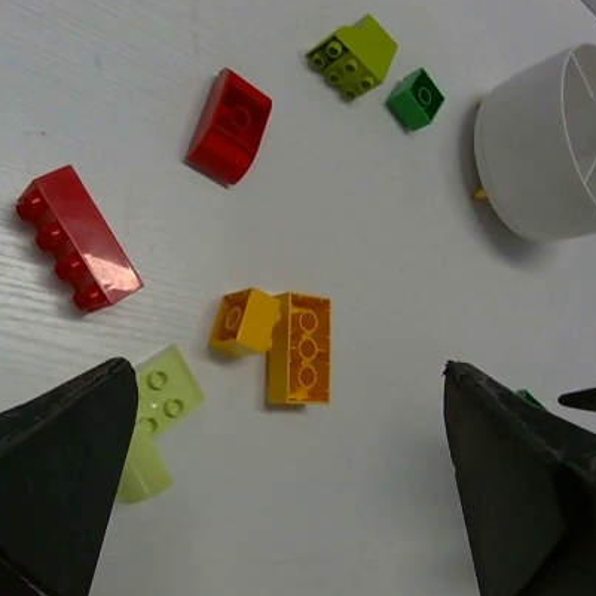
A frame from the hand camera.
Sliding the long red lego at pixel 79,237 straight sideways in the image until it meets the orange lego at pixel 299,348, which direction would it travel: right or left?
Right

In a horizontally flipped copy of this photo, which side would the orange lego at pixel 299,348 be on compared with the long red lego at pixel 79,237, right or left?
Left

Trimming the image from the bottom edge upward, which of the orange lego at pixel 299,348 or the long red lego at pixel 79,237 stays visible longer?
The long red lego

